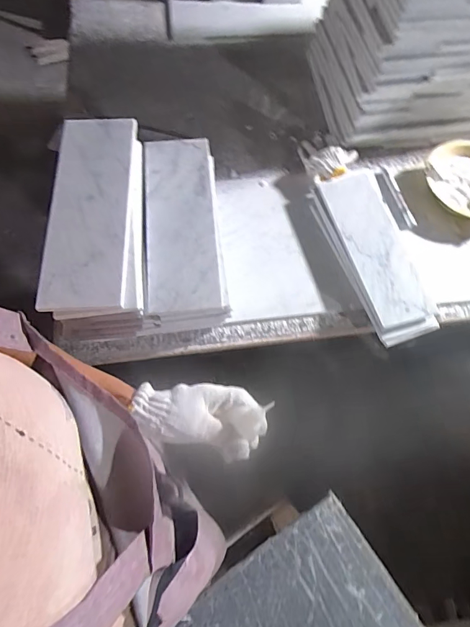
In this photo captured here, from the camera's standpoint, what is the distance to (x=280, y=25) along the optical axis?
109.9 cm

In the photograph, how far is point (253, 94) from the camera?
0.927 m

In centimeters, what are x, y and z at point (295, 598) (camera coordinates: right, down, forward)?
(10.1, 47.8, 68.7)

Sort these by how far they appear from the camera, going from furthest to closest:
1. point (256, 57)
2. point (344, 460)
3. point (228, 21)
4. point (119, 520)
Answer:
point (344, 460)
point (228, 21)
point (256, 57)
point (119, 520)

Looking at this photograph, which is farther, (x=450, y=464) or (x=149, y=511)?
(x=450, y=464)

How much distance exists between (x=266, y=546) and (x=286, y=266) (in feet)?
1.644

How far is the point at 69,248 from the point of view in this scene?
1.754 feet

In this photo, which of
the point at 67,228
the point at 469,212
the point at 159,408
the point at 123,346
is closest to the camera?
the point at 159,408

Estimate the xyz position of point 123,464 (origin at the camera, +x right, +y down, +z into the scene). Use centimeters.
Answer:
(-9.7, 13.1, 35.8)

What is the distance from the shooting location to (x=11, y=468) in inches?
9.33

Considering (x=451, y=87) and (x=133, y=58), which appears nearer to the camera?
(x=451, y=87)

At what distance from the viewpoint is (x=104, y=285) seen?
0.511 meters

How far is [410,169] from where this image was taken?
854 mm

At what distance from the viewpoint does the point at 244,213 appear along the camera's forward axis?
2.602ft

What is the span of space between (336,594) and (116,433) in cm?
56.2

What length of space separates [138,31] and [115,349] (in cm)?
89.6

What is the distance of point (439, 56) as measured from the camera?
0.712 meters

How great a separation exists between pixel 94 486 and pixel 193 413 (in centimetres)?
12.8

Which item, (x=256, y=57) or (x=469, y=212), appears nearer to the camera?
(x=469, y=212)

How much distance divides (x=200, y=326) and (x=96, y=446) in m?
0.381

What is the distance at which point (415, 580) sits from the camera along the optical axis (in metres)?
1.371

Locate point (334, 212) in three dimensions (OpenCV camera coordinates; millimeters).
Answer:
(190, -192, 772)

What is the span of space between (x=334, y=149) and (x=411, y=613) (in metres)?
0.836
